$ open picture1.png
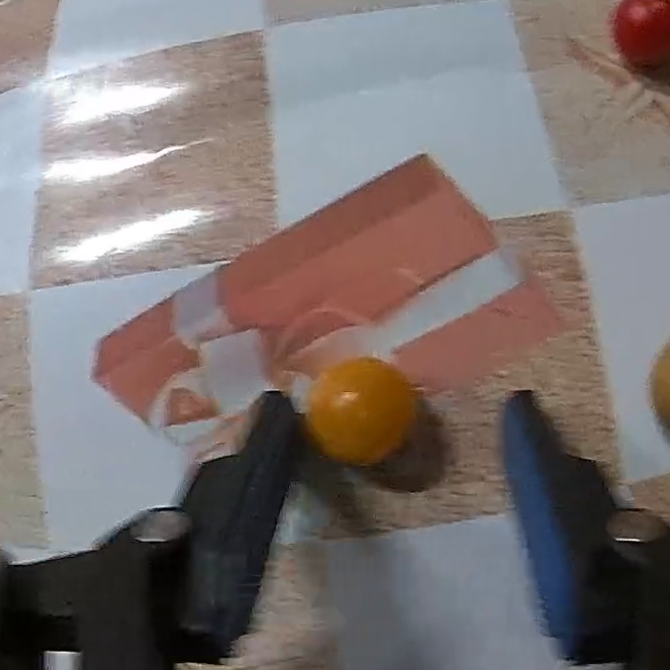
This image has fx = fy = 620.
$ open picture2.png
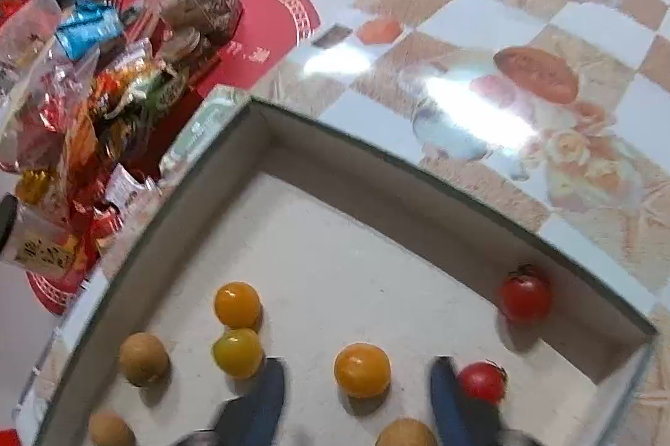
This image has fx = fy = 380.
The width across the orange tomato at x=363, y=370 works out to 2.2 cm.
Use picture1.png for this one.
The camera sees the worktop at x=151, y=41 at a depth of 15.7 cm.
